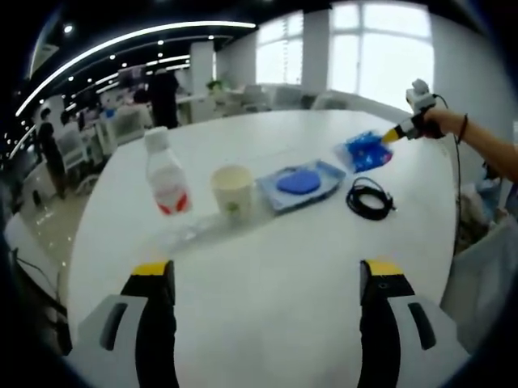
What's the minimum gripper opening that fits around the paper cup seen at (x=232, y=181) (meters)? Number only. 0.055
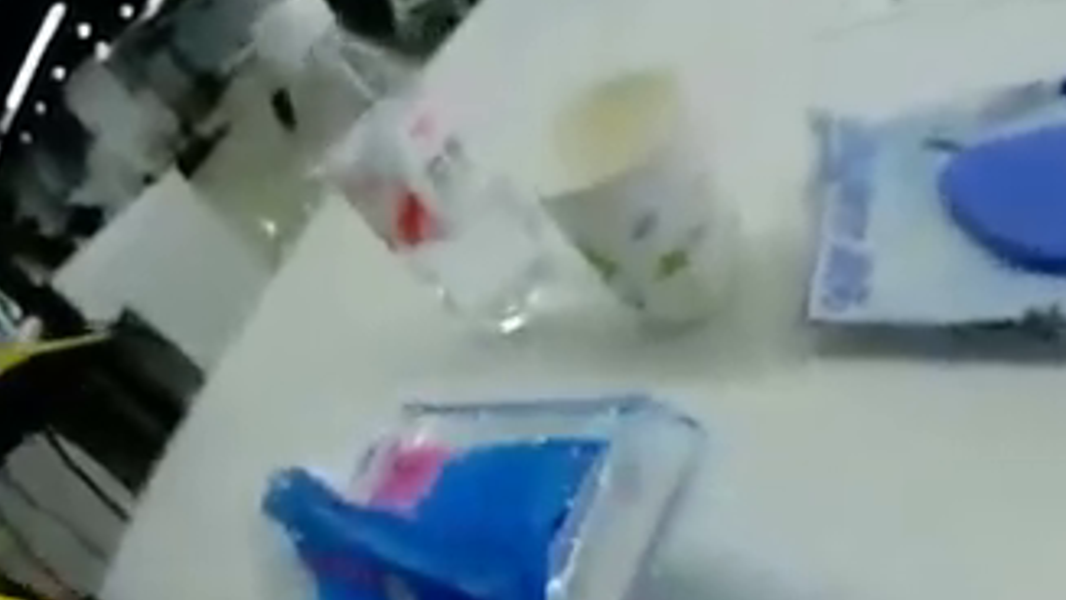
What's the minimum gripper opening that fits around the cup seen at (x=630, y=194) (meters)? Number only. 0.052
